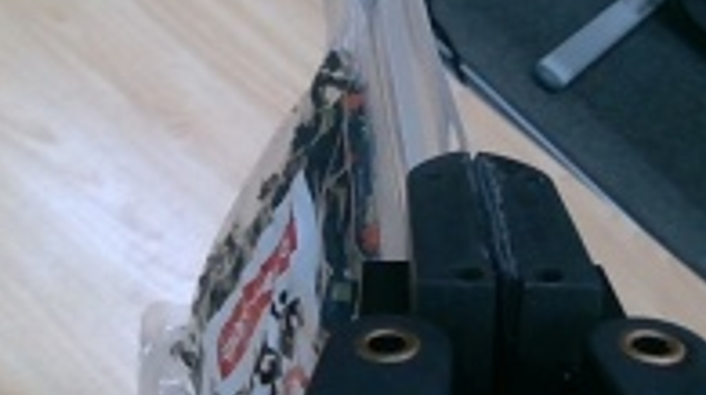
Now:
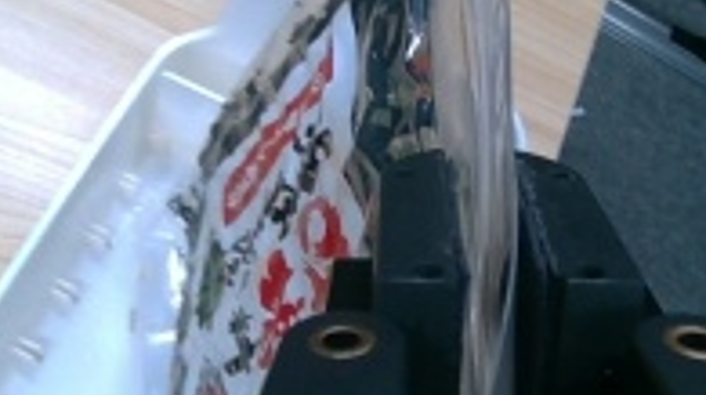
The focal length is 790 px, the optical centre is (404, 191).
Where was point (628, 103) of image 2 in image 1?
out of view
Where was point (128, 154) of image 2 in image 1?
out of view
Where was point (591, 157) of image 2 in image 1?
out of view
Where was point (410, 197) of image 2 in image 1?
on the gripper
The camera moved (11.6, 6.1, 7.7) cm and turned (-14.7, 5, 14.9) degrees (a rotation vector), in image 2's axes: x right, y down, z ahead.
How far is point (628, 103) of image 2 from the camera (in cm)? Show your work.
Match in image 1: out of view, so can't triangulate
Estimated depth ≈ 119.1 cm
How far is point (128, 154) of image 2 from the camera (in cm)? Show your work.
Match in image 1: out of view, so can't triangulate
Estimated depth ≈ 31.7 cm
